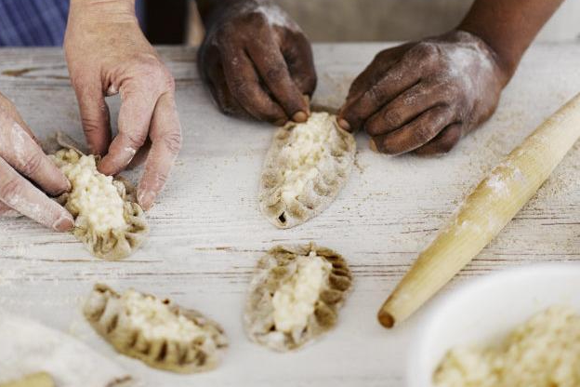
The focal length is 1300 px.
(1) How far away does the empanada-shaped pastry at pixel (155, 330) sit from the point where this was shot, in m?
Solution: 0.903
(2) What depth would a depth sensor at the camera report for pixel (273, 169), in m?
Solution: 1.073
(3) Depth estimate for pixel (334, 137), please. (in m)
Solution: 1.102
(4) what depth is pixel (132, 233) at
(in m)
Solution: 0.997
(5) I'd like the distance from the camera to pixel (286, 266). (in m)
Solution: 0.965
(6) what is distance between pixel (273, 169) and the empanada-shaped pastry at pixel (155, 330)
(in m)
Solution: 0.214
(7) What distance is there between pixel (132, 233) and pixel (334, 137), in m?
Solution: 0.205
